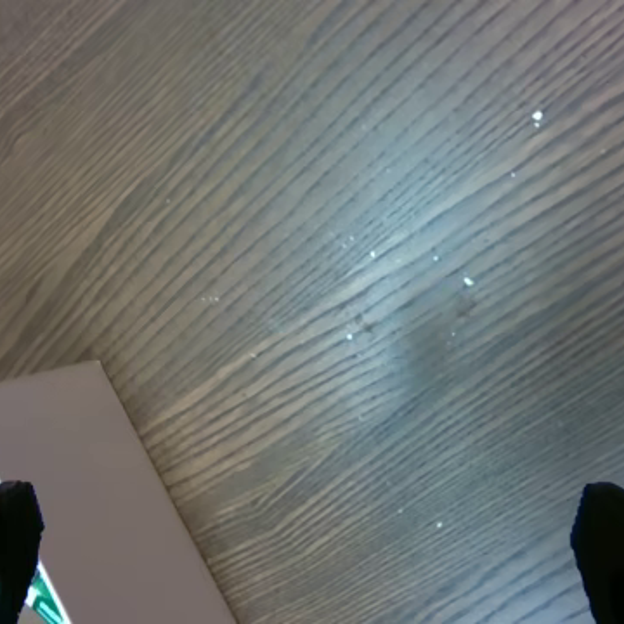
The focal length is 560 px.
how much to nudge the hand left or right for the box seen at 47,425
left by 133 millimeters
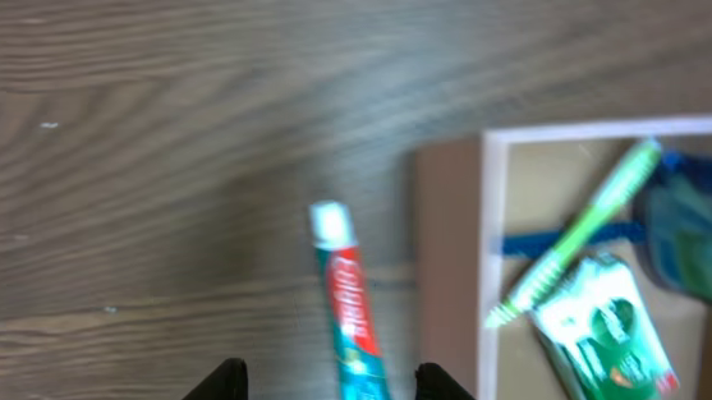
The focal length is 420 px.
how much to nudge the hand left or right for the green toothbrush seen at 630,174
right by 161 millimeters
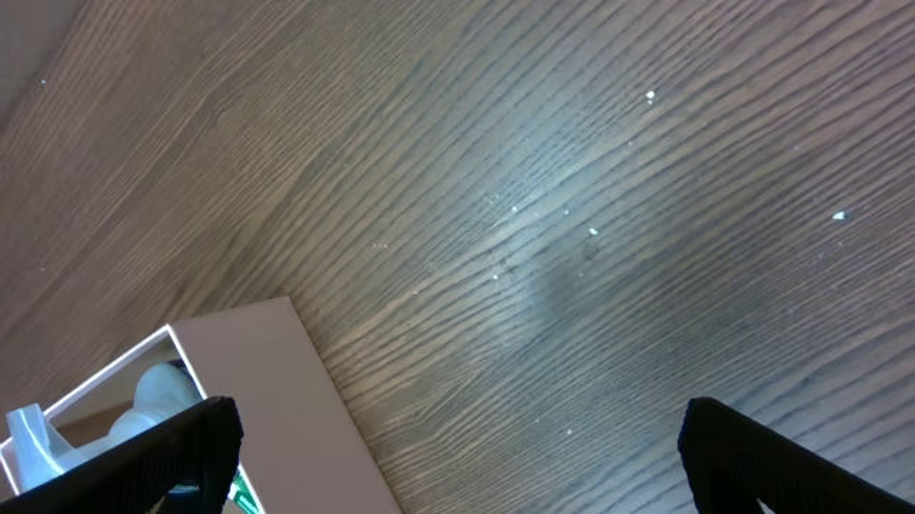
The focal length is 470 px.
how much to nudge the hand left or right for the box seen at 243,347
left by 135 millimeters
